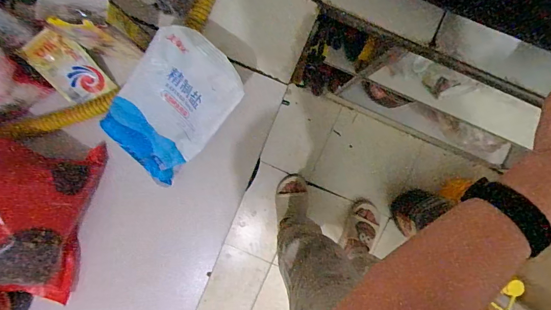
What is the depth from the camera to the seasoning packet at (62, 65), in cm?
39.9
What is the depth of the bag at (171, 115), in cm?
37.0
